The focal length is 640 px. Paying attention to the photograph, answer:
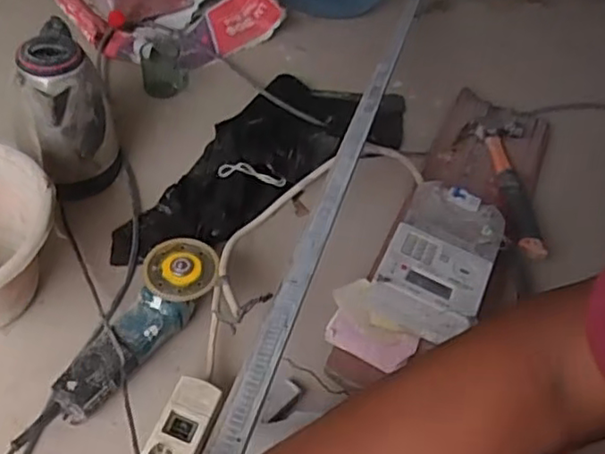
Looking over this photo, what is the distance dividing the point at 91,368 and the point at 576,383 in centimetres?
57.3

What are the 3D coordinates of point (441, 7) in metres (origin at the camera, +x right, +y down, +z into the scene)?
(0.328, -0.517, 1.541)

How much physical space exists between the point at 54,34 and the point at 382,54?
0.769m

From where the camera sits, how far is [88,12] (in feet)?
4.031

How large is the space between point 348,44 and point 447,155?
0.413 metres

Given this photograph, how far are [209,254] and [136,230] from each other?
0.168 m

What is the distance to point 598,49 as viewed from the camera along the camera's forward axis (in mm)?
1301

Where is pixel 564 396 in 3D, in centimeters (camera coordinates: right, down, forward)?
(13.9, 9.0, 35.0)

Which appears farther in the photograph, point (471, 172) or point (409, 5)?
point (409, 5)

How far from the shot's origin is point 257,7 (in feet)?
4.291

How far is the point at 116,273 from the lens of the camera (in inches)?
35.78

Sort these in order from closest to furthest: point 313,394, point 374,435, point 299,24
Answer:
point 374,435, point 313,394, point 299,24

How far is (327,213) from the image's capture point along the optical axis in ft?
2.371

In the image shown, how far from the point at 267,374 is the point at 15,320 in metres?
0.469

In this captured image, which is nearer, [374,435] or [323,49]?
[374,435]

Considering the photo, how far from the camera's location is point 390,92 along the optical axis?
1.277 m

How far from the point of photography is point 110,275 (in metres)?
0.905

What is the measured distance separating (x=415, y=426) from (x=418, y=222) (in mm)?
567

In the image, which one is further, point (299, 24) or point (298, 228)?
point (299, 24)

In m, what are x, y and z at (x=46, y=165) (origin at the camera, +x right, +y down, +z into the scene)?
(-0.381, -0.091, 0.942)

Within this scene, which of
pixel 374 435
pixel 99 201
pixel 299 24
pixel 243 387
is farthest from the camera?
pixel 299 24

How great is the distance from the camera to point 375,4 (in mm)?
1429

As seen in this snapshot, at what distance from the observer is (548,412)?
1.157 feet
